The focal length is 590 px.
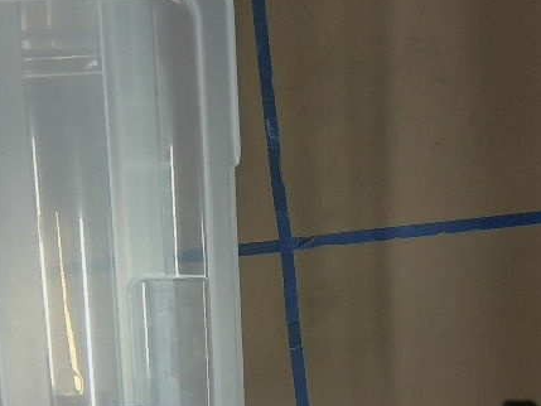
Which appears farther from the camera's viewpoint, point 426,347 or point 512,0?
point 426,347

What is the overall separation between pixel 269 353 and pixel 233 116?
0.26 m

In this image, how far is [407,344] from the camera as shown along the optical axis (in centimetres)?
46.9

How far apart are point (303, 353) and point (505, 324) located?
0.16 meters

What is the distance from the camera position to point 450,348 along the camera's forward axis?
46.9cm

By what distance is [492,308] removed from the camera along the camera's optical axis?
1.523ft

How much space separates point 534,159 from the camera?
1.476 ft

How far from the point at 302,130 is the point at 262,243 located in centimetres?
9.3

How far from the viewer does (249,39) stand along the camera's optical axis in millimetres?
440

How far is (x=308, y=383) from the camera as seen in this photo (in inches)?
18.63

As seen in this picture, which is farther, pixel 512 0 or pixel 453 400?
pixel 453 400

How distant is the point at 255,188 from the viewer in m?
0.45

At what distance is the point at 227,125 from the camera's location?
0.860ft

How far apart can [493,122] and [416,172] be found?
6.9 cm

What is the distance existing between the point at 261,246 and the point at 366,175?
9.8 cm

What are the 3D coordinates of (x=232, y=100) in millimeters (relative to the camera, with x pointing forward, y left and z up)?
(263, 17, 46)

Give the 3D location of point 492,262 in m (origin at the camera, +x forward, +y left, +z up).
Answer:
(0.460, -0.175, -0.047)

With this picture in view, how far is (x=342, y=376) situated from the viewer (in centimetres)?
47.2

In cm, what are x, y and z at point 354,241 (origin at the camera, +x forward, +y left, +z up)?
(45.9, -6.6, -3.0)

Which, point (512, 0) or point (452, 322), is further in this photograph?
point (452, 322)

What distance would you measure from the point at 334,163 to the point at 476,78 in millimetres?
124
